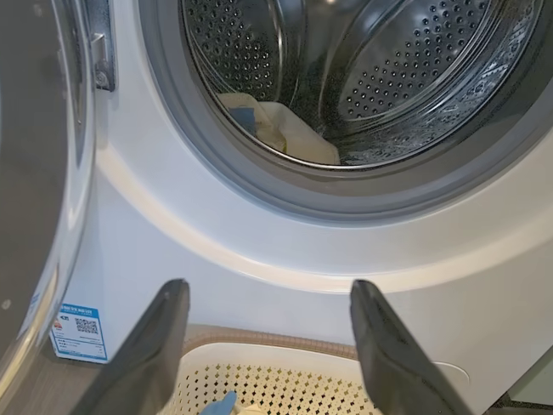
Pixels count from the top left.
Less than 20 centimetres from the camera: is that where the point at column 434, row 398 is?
Yes.

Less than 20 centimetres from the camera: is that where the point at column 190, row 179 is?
No.

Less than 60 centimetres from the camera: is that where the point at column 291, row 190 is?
Yes.

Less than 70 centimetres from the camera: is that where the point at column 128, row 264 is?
Yes.

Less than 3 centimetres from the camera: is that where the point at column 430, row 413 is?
No.

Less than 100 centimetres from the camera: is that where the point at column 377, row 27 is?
Yes.

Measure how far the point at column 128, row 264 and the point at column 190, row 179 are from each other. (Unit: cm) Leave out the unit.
12.1

